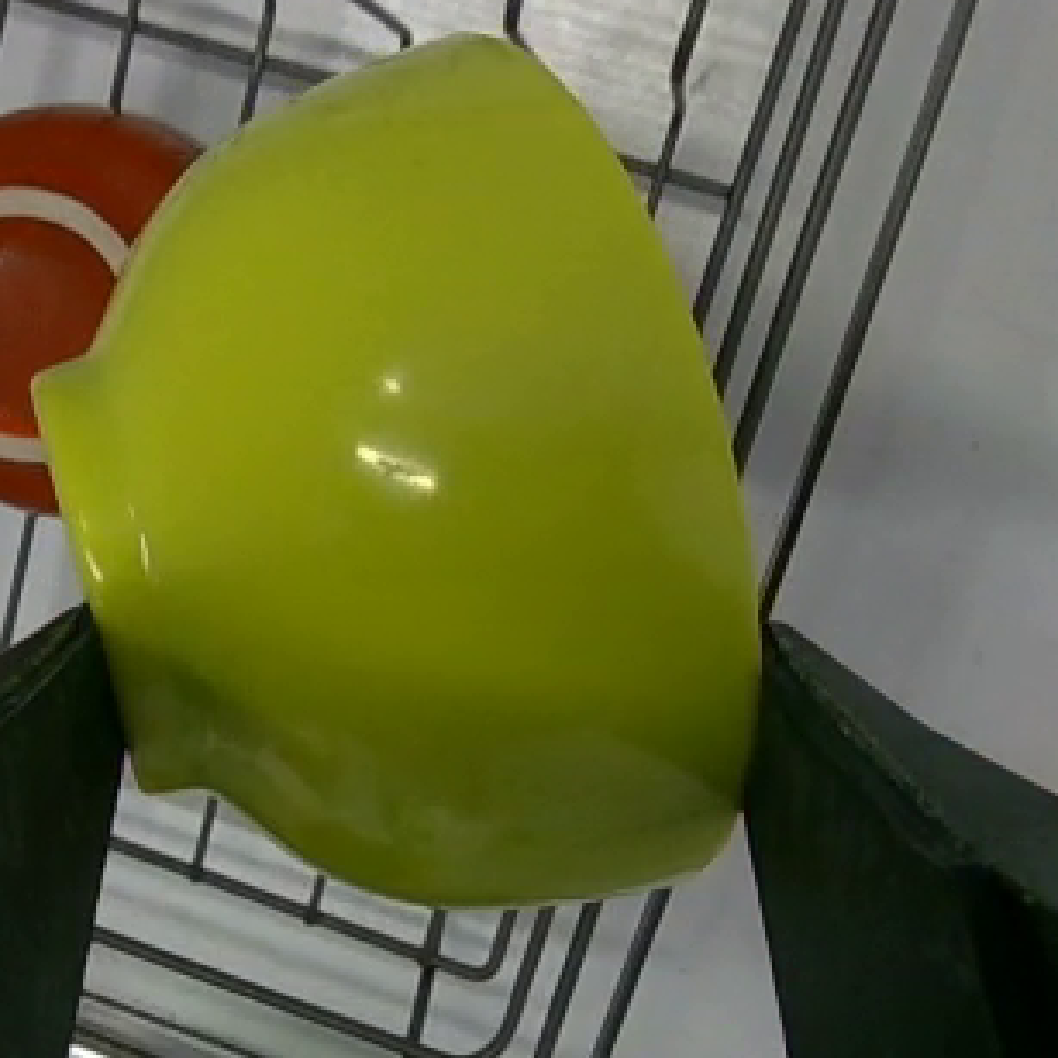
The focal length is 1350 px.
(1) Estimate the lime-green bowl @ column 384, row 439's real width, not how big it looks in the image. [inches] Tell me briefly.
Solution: roughly 2.6 inches
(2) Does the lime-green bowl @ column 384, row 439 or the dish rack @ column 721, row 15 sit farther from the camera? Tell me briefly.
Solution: That's the dish rack.
